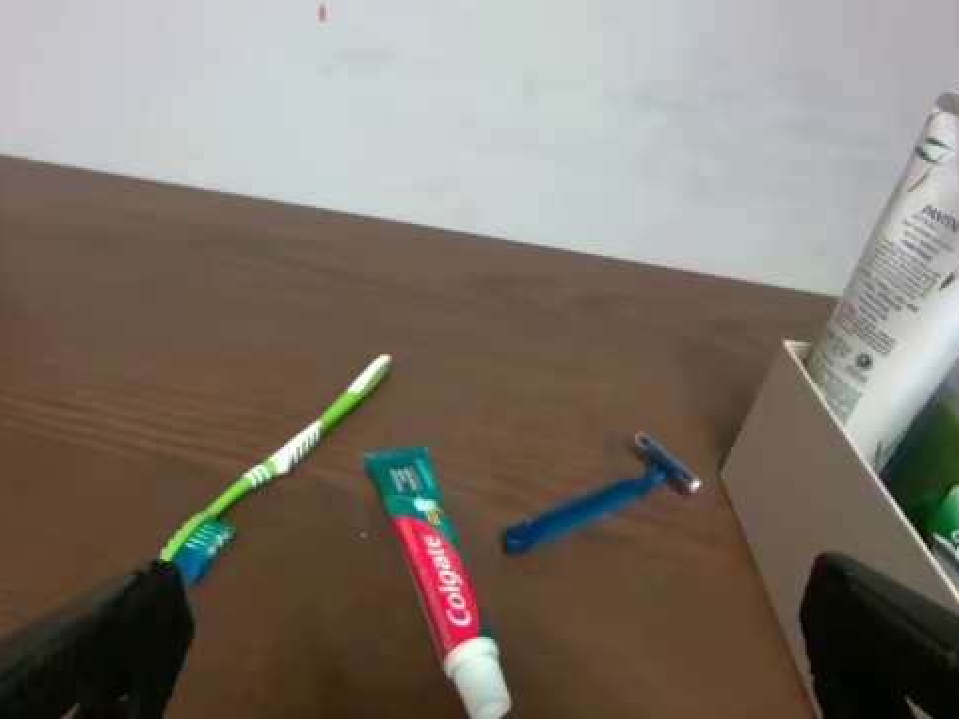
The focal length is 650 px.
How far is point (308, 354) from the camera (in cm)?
41.4
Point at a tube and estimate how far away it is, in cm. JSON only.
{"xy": [398, 468], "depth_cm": 32.4}
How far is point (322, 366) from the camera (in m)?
0.41
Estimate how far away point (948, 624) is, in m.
0.07
